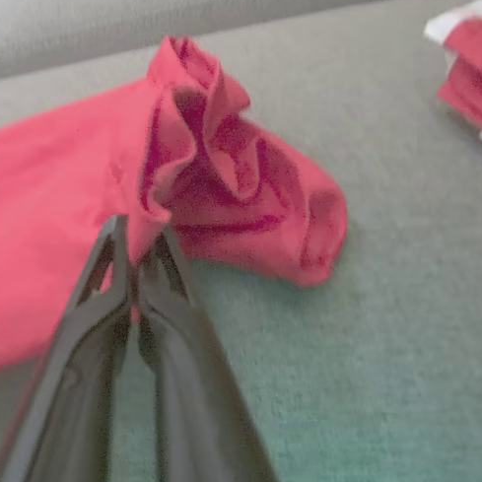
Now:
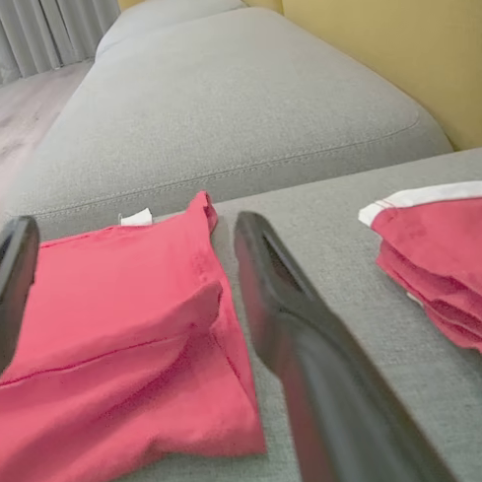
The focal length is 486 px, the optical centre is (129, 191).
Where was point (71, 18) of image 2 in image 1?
out of view
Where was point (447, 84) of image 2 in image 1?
out of view
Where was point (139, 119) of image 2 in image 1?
out of view
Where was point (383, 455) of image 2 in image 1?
on the gripper
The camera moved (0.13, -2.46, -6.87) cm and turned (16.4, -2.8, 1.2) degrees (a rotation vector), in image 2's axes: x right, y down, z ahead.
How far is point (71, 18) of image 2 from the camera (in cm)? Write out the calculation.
In image 1: out of view, so can't triangulate
Depth ≈ 356.5 cm
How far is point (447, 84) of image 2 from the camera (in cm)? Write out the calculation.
In image 1: out of view, so can't triangulate
Depth ≈ 55.4 cm
